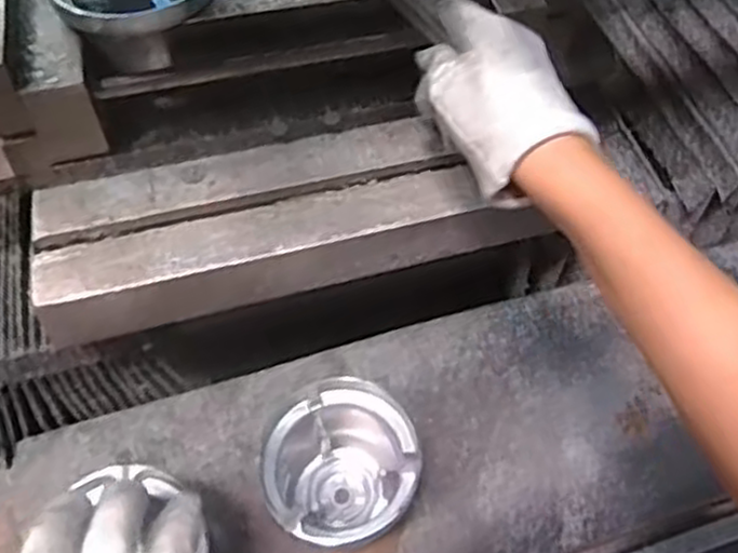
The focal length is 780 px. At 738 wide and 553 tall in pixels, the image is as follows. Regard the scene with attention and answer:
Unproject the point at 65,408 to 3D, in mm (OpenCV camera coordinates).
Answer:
(-198, 83, 567)

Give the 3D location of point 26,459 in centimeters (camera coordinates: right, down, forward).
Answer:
(-22.0, 11.4, 56.7)

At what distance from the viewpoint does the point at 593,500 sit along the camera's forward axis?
540 millimetres

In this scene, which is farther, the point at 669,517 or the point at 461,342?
the point at 461,342

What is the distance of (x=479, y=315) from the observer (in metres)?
0.613

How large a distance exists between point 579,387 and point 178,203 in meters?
0.308

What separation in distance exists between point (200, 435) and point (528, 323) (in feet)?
0.814

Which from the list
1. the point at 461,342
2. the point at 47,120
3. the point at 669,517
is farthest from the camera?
the point at 461,342

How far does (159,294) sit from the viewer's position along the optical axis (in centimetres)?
46.6

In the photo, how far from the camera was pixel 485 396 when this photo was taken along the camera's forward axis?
58.1 cm

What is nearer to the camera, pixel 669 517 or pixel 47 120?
pixel 47 120

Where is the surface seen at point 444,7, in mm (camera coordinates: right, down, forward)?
(41, -146, 407)

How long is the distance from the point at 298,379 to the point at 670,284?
0.308 metres

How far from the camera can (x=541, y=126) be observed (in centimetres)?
35.6

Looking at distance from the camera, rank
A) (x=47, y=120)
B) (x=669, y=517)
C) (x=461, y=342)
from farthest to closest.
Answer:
(x=461, y=342), (x=669, y=517), (x=47, y=120)

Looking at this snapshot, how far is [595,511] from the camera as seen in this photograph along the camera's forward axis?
538 millimetres

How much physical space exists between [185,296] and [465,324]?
22.6 centimetres

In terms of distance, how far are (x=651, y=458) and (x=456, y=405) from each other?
5.41 inches

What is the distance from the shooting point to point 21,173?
464 mm

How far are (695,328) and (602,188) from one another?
74 mm

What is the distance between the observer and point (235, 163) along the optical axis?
0.487m

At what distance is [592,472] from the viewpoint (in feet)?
1.797
